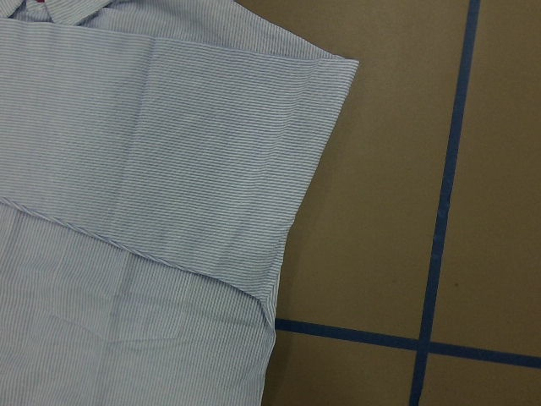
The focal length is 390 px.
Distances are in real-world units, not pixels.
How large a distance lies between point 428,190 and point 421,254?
56mm

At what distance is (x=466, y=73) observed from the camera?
1.146 ft

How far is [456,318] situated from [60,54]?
0.416m

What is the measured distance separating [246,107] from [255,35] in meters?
0.065

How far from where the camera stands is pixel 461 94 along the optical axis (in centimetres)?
34.8

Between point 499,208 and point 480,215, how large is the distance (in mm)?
18

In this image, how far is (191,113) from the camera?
341 millimetres

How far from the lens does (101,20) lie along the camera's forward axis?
34.5 centimetres

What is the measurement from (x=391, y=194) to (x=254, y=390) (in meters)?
0.205

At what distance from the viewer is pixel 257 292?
331 mm

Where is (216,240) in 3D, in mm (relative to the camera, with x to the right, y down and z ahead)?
(-46, 33, 332)

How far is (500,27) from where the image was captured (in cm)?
35.2

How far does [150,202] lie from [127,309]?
91mm

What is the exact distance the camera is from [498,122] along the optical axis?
1.142 feet

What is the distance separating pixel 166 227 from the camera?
330 millimetres

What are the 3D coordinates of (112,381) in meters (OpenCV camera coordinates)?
(-0.135, 0.153, 0.331)

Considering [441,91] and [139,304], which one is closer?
[139,304]

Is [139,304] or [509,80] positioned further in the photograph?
[509,80]

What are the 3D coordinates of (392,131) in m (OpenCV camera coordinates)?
(0.107, -0.062, 0.346)

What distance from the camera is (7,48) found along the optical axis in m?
0.340
